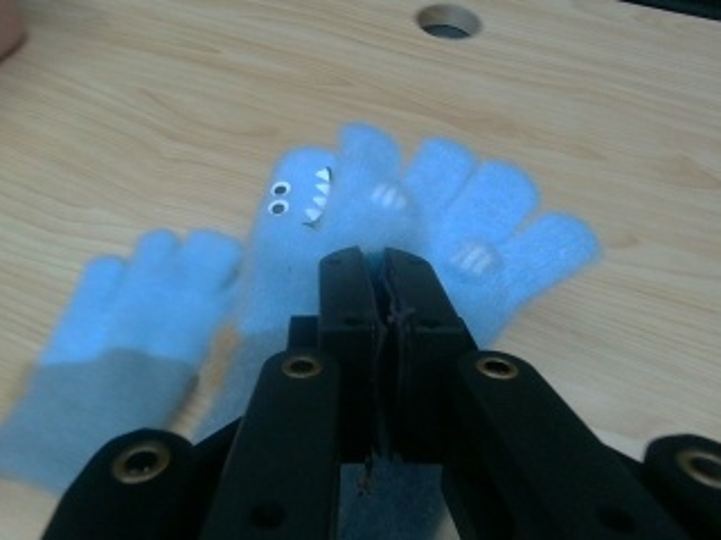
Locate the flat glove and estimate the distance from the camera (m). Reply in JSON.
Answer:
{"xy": [125, 338], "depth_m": 0.200}

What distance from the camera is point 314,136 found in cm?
29.6

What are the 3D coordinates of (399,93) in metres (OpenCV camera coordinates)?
(0.025, -0.117, 0.326)

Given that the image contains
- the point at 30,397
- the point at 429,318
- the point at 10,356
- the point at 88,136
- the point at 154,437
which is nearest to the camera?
the point at 154,437

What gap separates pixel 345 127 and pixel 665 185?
18.9cm

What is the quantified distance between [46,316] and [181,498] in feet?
0.69

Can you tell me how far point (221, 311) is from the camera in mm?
213

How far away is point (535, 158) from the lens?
299 millimetres

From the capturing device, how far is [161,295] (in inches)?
8.44

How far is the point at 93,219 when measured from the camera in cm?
24.9

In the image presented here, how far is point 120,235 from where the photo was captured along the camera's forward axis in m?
0.24

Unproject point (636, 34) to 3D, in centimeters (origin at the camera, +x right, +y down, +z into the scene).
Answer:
(20.7, -17.8, 38.4)

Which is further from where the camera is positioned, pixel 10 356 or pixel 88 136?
pixel 88 136

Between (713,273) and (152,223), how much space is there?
29.0cm

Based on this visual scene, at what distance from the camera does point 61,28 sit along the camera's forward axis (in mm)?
341

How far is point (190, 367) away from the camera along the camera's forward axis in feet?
0.65

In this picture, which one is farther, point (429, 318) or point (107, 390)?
point (107, 390)

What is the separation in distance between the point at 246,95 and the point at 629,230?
24.0cm
